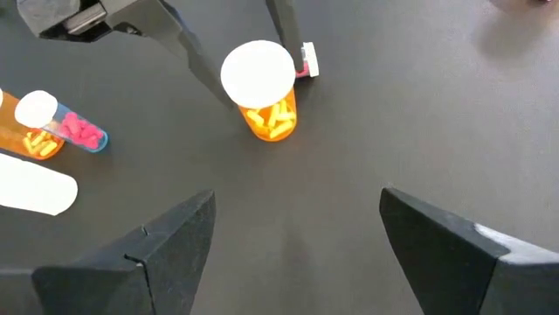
Camera-to-point at column 311, row 269 range?
A: 0.186 m B: 0.095 m

A

How far into the scene is the point at column 164, row 258, counting from the camera?
A: 0.039 m B: 0.067 m

B

The point at column 277, row 53 is how far from the camera?
A: 0.256 m B: 0.377 m C: 0.174 m

C

